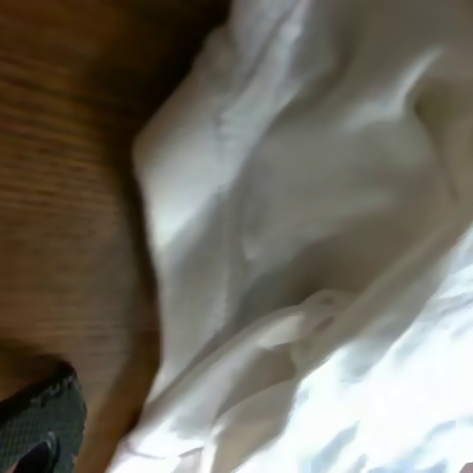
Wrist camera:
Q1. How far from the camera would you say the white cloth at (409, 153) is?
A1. Somewhere near 9.0 cm.

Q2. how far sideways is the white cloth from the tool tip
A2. 2.6 cm right or so.

